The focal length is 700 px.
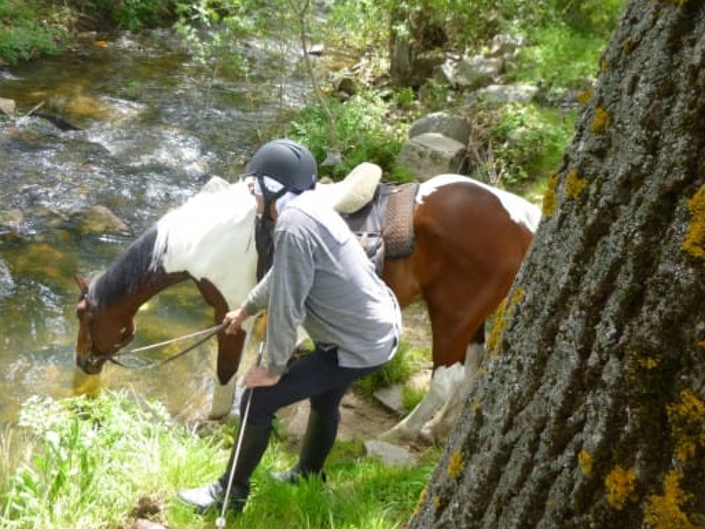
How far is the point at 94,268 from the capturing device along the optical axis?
22.4 ft

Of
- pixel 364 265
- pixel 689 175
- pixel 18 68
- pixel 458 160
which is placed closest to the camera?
pixel 689 175

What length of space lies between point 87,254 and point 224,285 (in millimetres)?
2982

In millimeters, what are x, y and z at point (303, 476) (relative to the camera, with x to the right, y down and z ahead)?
(-275, 1156, 3838)

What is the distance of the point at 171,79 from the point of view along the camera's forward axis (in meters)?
12.9

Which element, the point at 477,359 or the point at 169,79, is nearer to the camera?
the point at 477,359

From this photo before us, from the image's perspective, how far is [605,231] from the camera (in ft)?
3.89

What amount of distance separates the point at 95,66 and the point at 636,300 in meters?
13.5

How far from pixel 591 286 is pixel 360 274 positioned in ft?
7.12

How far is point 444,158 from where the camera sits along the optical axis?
27.3 ft

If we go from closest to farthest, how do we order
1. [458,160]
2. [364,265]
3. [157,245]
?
1. [364,265]
2. [157,245]
3. [458,160]

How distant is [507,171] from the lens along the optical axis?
8.22 metres

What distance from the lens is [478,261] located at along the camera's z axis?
485cm

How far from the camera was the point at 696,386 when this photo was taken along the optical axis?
106 centimetres

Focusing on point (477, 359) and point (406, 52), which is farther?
point (406, 52)

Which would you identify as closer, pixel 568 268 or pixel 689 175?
pixel 689 175

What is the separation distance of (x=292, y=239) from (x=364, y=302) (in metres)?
0.53

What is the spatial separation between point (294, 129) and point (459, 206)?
5.53m

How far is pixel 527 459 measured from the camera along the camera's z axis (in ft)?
4.33

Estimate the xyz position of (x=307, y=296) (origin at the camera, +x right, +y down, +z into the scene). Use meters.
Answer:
(-0.21, 0.15, 3.26)

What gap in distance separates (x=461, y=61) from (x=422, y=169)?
4.52m

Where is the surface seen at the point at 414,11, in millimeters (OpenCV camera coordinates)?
(963, -4015, 11235)

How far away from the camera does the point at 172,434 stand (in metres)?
4.37
